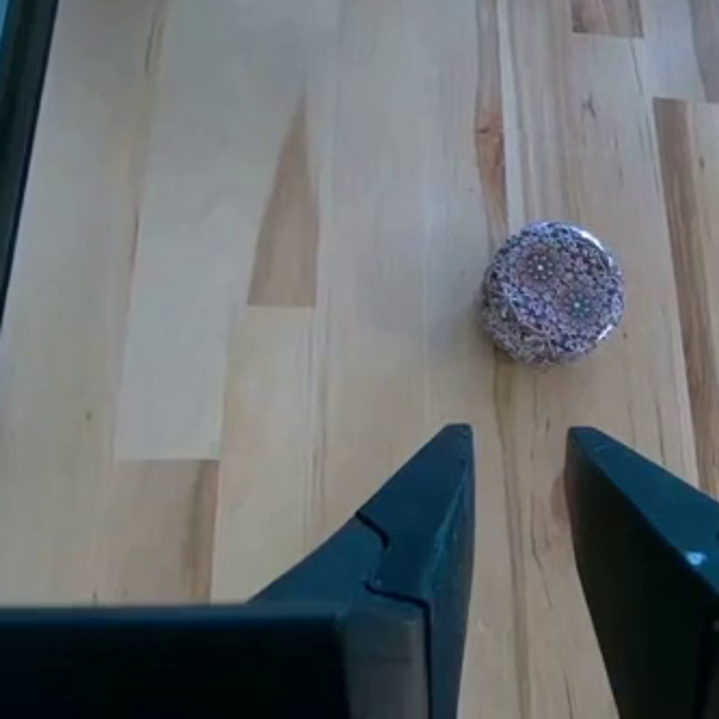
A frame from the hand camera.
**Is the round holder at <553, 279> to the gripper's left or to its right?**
right

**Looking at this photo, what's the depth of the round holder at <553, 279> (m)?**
0.310

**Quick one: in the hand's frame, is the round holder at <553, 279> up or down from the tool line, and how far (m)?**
down 0.031

